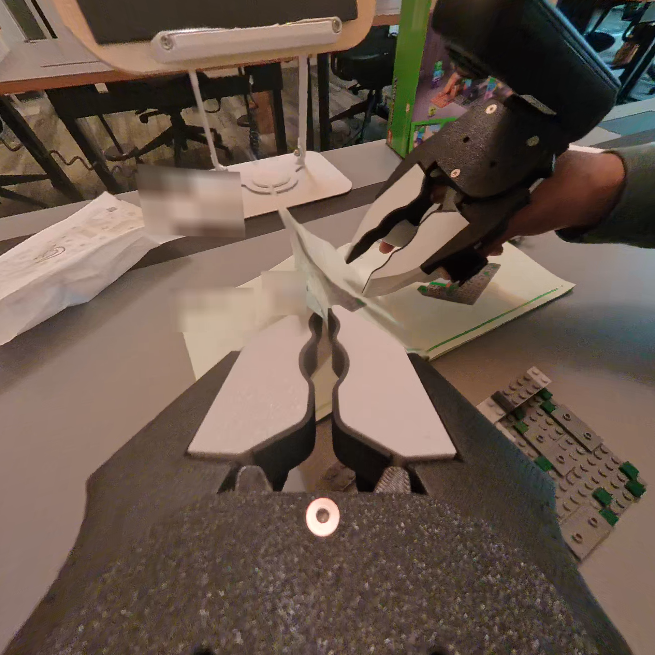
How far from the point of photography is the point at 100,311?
28.7cm

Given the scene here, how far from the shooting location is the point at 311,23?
306mm

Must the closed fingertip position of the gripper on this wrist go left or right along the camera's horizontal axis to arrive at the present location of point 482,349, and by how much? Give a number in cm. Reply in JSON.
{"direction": "right", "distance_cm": 14.7}

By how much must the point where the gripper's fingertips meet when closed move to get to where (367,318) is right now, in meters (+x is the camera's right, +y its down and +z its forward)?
(0.039, 0.001, 0.109)

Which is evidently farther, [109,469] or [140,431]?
[109,469]

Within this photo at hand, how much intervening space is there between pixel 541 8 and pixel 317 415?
23.9cm

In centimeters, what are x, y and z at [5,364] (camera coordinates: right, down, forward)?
(-29.4, 3.4, 25.1)

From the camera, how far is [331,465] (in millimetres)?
199

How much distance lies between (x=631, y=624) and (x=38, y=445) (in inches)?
15.62

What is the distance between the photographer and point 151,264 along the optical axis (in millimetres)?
332

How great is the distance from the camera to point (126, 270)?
30.6 cm

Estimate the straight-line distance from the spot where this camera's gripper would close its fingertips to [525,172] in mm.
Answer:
141

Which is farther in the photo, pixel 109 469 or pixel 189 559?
pixel 109 469

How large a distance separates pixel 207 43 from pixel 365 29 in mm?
204

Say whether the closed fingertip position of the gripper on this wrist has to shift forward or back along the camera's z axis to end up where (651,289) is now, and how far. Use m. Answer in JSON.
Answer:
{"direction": "forward", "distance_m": 0.156}

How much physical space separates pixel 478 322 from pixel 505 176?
0.14m

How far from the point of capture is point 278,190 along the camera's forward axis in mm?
418

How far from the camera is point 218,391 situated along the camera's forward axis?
0.08 m

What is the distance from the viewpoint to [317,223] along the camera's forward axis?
1.242ft

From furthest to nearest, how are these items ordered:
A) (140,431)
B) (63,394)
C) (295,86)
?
(295,86)
(63,394)
(140,431)

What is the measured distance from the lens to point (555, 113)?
148mm

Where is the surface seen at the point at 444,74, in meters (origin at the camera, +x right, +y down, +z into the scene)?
(0.172, -0.374, 0.406)

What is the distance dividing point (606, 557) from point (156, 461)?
0.849 ft

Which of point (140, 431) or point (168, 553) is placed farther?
point (140, 431)

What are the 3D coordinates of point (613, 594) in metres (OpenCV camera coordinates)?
(0.164, 0.153, 0.158)

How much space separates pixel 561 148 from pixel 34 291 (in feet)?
1.32

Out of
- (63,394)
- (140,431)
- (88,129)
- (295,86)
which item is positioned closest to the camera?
(140,431)
